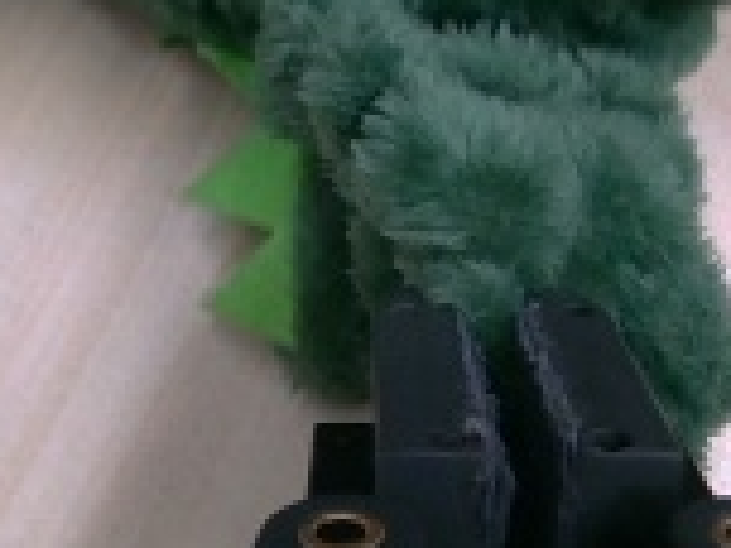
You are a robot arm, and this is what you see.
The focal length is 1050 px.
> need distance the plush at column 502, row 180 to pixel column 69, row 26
94 mm
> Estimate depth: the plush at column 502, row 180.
98 mm
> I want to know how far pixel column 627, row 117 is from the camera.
108 mm
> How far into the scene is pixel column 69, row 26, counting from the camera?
164 mm
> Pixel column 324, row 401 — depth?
148 mm
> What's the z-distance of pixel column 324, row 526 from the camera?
71 mm
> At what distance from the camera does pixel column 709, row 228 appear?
167 mm
